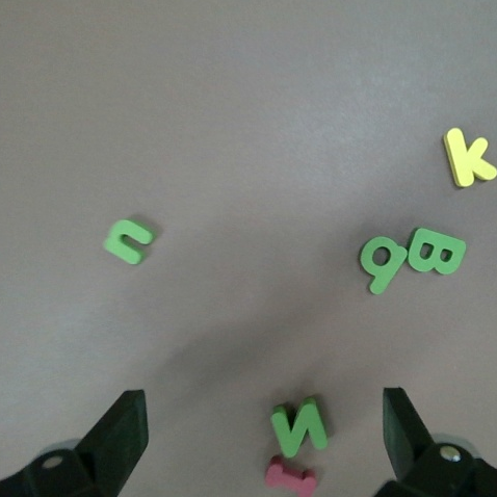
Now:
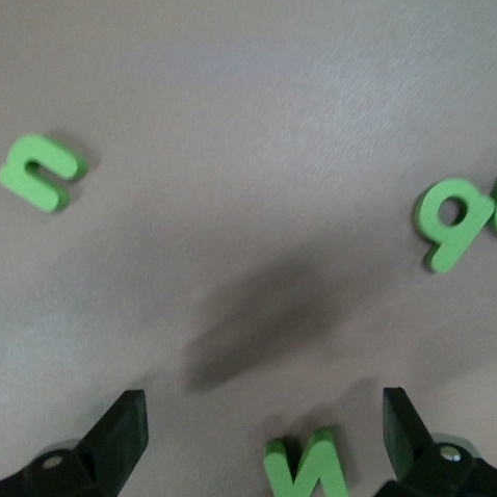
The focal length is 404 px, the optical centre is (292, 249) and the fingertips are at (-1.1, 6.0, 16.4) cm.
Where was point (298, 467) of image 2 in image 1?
[294, 422]
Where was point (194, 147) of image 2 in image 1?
[221, 219]
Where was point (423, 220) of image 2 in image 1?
[363, 262]
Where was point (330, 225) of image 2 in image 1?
[306, 265]
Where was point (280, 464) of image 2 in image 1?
[281, 420]
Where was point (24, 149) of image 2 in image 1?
[119, 228]
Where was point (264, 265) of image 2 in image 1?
[266, 291]
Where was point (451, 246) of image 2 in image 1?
[382, 278]
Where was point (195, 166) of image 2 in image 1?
[221, 231]
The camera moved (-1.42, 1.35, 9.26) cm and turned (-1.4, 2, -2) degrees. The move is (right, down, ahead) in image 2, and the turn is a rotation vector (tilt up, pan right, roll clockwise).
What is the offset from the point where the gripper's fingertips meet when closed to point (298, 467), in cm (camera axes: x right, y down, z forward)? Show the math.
In image 1: (294, 422)
Lens distortion: small
With the camera's turn undone = (294, 422) rotated by (1.4, -2, 2) degrees = (274, 410)
Disparity in y = 410 − 467 = -57 px
Pixels from centre = 410 − 249 = 161 px
Depth = (focal length × move down − pixels from centre × move ahead) ÷ disparity = (404 × 1.35 − 161 × 9.26) ÷ (-57) = (545.4 − 1490.86) ÷ (-57) = -945.46 ÷ (-57) = 16.6 cm
Right of the camera ≈ 0.3 cm
Down from the camera ≈ 9.1 cm
From the fingertips = (right, down, depth) − fingertips = (0.3, 9.1, 16.6) − (-1.1, 6.0, 16.4) = (1.4, 3.1, 0.2) cm
Would the fingertips close on that exact spot? no
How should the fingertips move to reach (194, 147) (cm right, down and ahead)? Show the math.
In image 1: (221, 219)
Lens distortion: small
With the camera's turn undone = (221, 219) rotated by (1.4, -2, 2) degrees = (207, 206)
Disparity in y = 206 − 147 = 59 px
Pixels from centre = 206 − 249 = -43 px
Depth = (focal length × move down − pixels from centre × move ahead) ÷ disparity = (404 × 1.35 − (-43) × 9.26) ÷ 59 = (545.4 − (-398.18)) ÷ 59 = 943.58 ÷ 59 = 16.0 cm
Right of the camera = (x − centre x) × depth ÷ focal length = (194 − 292) × 16.0 ÷ 404 = -3.9 cm
Down from the camera = (y − centre y) × depth ÷ focal length = (147 − 249) × 16.0 ÷ 404 = -4.0 cm
From the fingertips = (right, down, depth) − fingertips = (-3.9, -4.0, 16.0) − (-1.1, 6.0, 16.4) = (-2.8, -10.0, -0.4) cm
Would the fingertips close on that exact spot? no
